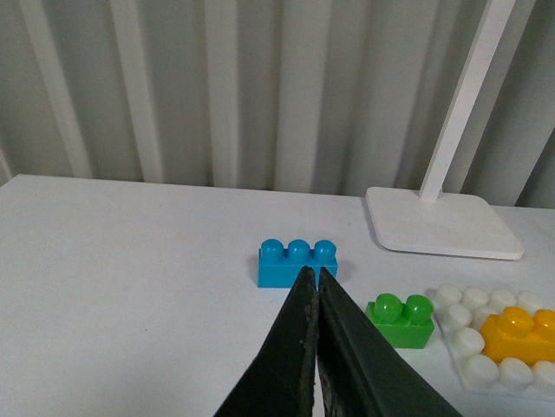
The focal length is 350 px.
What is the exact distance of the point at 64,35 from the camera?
1.840ft

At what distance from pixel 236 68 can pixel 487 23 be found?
1.188 ft

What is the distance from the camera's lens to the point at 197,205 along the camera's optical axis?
60.6 cm

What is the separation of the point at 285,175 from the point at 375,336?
614 millimetres

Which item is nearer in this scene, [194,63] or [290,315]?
[290,315]

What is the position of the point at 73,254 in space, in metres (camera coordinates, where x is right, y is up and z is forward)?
(-0.282, -0.056, 0.476)

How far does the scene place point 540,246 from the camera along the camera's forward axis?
1.881 feet

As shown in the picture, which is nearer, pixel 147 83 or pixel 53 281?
pixel 53 281

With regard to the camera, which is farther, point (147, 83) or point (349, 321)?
point (147, 83)

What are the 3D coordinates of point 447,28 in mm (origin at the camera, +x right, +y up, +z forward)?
(275, 298, 552)

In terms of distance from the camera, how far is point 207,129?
652mm

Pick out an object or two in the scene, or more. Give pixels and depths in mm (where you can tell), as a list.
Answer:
- blue brick [297,261]
- yellow block [520,334]: 331 mm

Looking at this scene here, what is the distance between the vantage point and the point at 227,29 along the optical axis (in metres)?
0.534

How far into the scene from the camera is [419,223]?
562mm

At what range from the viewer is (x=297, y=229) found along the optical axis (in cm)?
56.0

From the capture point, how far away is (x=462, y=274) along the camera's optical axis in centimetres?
49.2

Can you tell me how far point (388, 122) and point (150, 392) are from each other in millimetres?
541

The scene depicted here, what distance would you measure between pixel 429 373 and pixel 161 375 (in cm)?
27.1
